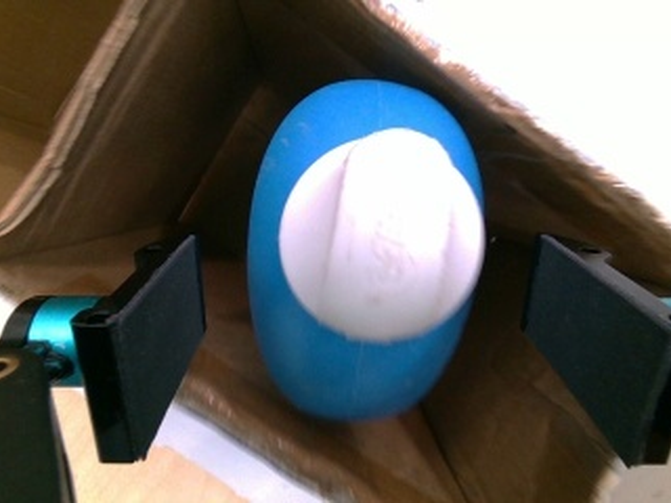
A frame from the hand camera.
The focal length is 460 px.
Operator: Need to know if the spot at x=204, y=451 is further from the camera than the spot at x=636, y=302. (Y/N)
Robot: Y
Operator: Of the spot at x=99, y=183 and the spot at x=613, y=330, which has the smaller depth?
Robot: the spot at x=613, y=330
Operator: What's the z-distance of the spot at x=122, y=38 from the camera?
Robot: 9.6 cm
